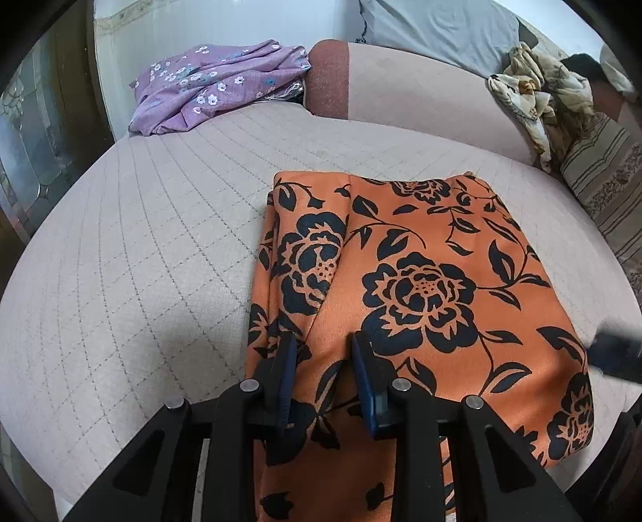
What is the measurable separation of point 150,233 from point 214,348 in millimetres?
150

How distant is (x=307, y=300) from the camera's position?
121mm

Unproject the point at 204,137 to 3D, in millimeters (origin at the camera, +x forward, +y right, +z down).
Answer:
(355, -209, -245)

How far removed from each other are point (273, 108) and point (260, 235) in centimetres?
40.5

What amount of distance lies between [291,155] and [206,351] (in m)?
0.271

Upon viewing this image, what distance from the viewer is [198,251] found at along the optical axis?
190mm

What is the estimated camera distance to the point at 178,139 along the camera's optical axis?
1.171ft

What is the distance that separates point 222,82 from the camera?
371mm

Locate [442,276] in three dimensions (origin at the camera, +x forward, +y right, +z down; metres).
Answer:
(0.138, 0.075, 0.001)

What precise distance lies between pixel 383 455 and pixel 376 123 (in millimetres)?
592

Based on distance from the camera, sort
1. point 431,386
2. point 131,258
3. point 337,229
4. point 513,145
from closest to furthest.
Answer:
point 431,386 < point 337,229 < point 131,258 < point 513,145

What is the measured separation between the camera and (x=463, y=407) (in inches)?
2.44

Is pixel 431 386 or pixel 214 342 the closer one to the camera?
pixel 431 386

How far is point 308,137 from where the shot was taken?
357mm

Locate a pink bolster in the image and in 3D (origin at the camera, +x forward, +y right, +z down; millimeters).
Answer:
(401, 92), at (425, 186, -413)

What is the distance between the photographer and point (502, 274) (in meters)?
0.138

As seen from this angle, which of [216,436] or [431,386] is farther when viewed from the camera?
[431,386]

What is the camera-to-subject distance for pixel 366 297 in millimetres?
125
